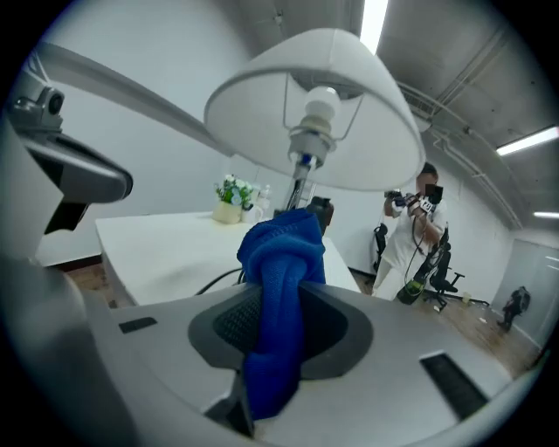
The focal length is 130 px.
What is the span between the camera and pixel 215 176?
1.712 m

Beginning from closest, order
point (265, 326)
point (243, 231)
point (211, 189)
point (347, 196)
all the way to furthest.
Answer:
point (265, 326) < point (243, 231) < point (211, 189) < point (347, 196)

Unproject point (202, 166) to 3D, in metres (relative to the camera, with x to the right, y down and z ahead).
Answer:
(-1.009, -0.669, 1.448)

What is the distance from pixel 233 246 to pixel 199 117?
1.487 metres

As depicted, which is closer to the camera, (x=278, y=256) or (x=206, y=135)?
(x=278, y=256)

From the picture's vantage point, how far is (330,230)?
2.274 metres

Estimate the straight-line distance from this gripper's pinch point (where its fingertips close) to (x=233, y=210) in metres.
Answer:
0.419

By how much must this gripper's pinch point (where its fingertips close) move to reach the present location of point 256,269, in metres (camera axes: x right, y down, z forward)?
(-0.013, -0.015, -0.009)

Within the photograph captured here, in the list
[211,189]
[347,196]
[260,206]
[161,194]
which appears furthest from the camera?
[347,196]

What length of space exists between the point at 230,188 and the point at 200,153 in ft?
4.533

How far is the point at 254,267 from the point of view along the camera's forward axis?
0.318 feet

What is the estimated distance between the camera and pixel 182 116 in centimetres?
93.1

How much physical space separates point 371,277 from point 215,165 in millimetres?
3239

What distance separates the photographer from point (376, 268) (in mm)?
1993

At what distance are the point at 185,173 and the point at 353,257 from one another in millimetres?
2861

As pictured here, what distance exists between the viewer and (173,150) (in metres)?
1.023

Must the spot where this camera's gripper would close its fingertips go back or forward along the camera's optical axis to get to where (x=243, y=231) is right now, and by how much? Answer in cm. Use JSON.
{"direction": "forward", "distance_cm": 34.6}

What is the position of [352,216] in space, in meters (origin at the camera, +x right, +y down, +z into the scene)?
(1.221, -0.044, 2.154)

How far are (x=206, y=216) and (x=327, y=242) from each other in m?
0.562

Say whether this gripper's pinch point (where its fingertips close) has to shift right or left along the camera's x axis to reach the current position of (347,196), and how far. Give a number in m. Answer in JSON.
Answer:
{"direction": "right", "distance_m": 1.132}

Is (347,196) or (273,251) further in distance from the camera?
(347,196)

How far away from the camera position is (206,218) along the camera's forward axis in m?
0.455

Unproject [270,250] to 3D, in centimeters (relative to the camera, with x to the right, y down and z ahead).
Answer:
(-0.9, 2.2, 9.4)

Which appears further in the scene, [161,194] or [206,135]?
[206,135]

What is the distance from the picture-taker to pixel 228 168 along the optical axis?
6.153ft

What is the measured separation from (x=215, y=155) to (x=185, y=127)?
0.568m

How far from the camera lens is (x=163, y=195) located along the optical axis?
109.8cm
